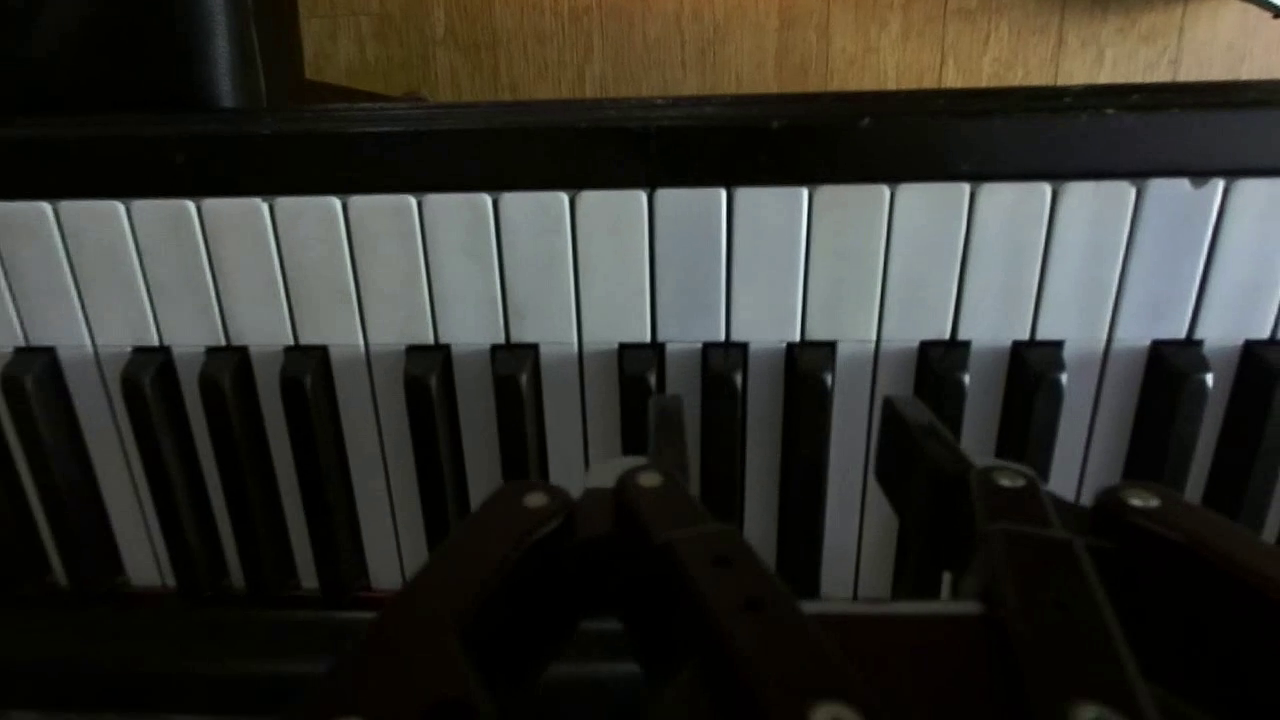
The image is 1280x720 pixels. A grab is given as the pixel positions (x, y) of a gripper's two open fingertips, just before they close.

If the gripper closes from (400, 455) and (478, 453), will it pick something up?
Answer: Yes

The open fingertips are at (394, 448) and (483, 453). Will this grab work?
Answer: Yes

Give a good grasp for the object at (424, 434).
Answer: [[395, 437], [479, 437]]

